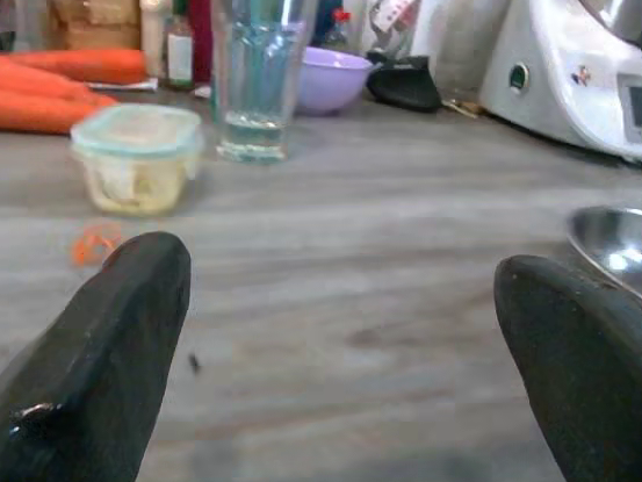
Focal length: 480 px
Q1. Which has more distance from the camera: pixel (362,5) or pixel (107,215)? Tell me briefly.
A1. Farther: pixel (362,5)

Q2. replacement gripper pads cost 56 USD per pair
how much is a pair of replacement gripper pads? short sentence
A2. A pair of replacement gripper pads costs 56 USD.

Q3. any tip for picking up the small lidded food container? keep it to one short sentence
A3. Grip it gently by the sides below the lid and keep it level so the food inside doesn't spill.

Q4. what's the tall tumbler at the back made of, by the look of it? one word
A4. Glass

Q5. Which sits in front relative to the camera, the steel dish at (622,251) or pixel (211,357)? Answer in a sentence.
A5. The nearer one is pixel (211,357).

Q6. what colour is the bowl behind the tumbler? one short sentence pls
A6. The bowl is light purple.

